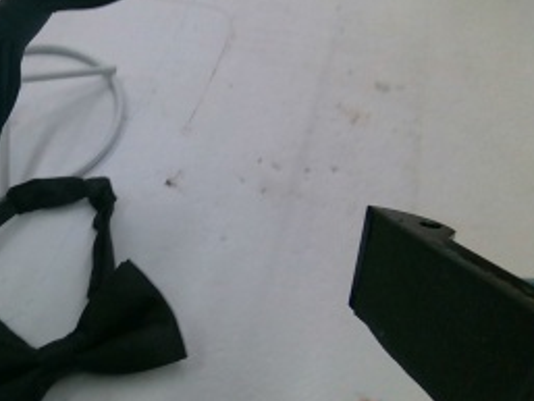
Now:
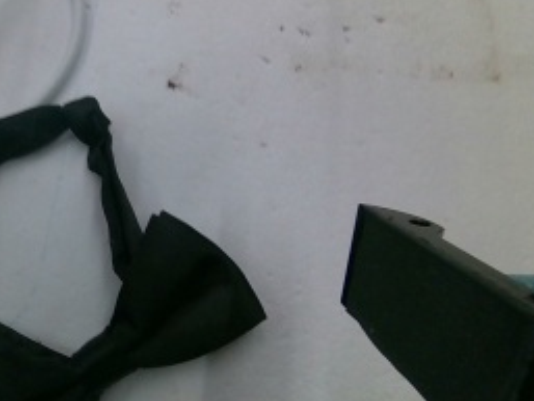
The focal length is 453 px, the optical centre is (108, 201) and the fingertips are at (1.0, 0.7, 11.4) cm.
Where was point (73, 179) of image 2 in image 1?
[80, 232]
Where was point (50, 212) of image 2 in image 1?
[56, 251]
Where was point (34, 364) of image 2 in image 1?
[12, 346]
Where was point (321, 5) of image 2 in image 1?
[293, 150]
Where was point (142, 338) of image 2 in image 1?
[91, 346]
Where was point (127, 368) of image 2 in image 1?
[75, 366]
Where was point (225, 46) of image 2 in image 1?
[215, 165]
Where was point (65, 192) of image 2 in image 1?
[72, 239]
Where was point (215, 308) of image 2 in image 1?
[149, 339]
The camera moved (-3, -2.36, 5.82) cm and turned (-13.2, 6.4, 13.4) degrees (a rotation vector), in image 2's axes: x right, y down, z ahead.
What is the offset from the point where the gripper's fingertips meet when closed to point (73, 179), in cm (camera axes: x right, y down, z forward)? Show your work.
Same point in image 1: (80, 232)
Lens distortion: small
With the camera's turn undone = (80, 232) rotated by (13.2, -6.4, -13.4) degrees = (24, 139)
Disparity in x = 24 - 73 = -49 px
Pixels from centre = 24 - 108 = -84 px
Depth = (focal length * move right - pixels from centre * move ahead) / disparity = (453 * (-3) - (-84) * 5.82) / (-49) = (-1359 - (-488.88)) / (-49) = -870.12 / (-49) = 17.8 cm
Right of the camera = (x - centre x) * depth / focal length = (73 - 108) * 17.8 / 453 = -1.4 cm
Down from the camera = (y - centre y) * depth / focal length = (179 - 201) * 17.8 / 453 = -0.9 cm
From the fingertips = (right, down, depth) - fingertips = (-1.4, -0.9, 17.8) - (1.0, 0.7, 11.4) = (-2.4, -1.6, 6.4) cm
Would the fingertips close on that exact spot? no
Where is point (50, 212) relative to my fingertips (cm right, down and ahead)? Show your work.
Same point in image 1: (56, 251)
Lens distortion: small
With the camera's turn undone = (56, 251) rotated by (13.2, -6.4, -13.4) degrees = (5, 164)
Disparity in y = 164 - 212 = -48 px
Pixels from centre = 164 - 201 = -37 px
Depth = (focal length * move down - pixels from centre * move ahead) / disparity = (453 * (-2.36) - (-37) * 5.82) / (-48) = (-1069.08 - (-215.34)) / (-48) = -853.74 / (-48) = 17.8 cm
Right of the camera = (x - centre x) * depth / focal length = (50 - 108) * 17.8 / 453 = -2.3 cm
Down from the camera = (y - centre y) * depth / focal length = (212 - 201) * 17.8 / 453 = 0.4 cm
From the fingertips = (right, down, depth) - fingertips = (-2.3, 0.4, 17.8) - (1.0, 0.7, 11.4) = (-3.3, -0.3, 6.4) cm
Would the fingertips close on that exact spot? no
